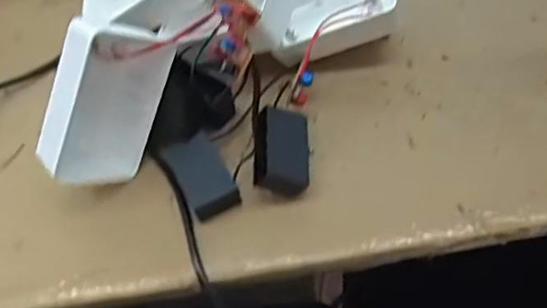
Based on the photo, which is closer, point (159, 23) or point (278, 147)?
point (278, 147)

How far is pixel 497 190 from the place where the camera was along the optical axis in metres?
0.371

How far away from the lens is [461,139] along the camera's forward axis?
0.374 m

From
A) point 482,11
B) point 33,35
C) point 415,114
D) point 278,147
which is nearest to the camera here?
point 278,147

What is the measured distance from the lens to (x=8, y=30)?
447 millimetres

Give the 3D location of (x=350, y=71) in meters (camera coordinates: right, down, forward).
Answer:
(0.053, -0.056, 0.404)

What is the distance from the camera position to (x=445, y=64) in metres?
0.404

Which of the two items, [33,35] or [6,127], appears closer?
[6,127]

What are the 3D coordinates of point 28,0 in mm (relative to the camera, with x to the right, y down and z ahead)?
(-184, -116, 472)

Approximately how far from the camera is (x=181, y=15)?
0.402 m

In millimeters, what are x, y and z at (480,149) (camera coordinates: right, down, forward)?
(133, -3, 372)

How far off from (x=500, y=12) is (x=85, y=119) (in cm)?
40.4

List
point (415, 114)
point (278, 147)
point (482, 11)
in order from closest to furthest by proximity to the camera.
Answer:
point (278, 147), point (415, 114), point (482, 11)

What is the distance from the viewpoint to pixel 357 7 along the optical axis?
0.403 metres

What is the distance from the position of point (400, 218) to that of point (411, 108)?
0.240 feet

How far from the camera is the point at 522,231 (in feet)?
1.110

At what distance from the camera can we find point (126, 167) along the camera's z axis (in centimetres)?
37.1

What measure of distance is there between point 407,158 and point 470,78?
0.242ft

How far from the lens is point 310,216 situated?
1.219ft

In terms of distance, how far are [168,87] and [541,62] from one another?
0.818 ft

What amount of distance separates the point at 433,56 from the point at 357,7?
0.064m

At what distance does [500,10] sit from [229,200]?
36.0cm

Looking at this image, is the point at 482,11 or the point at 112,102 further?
the point at 482,11
